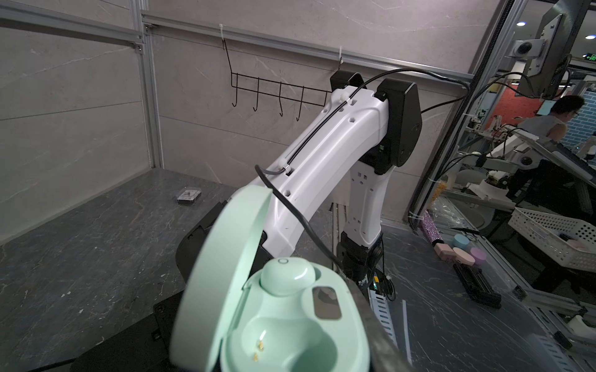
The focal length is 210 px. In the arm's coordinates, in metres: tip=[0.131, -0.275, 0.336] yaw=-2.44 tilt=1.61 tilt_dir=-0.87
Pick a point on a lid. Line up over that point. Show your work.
Lid: at (214, 309)
Where the gripper would land: (296, 296)
Offset right in the picture ≈ -0.029 m
Offset up in the picture ≈ -0.020 m
Picture right, in the arm's axes = (cos(yaw), sin(yaw)) = (cos(-2.44), sin(-2.44)) = (-0.764, -0.645)
Picture up, in the arm's axes = (-sin(yaw), cos(yaw)) = (0.645, -0.764)
Move = offset right * picture right + offset up * picture up = -0.029 * (-0.764, -0.645) + (-0.020) * (0.645, -0.764) = (0.009, 0.034) m
Goal = tip + move = (0.131, -0.275) + (0.009, 0.034) = (0.140, -0.241) m
Length of the move = sqrt(0.009^2 + 0.034^2) = 0.035 m
Lined up before the move (within 0.02 m)? 0.035 >= 0.02, so no
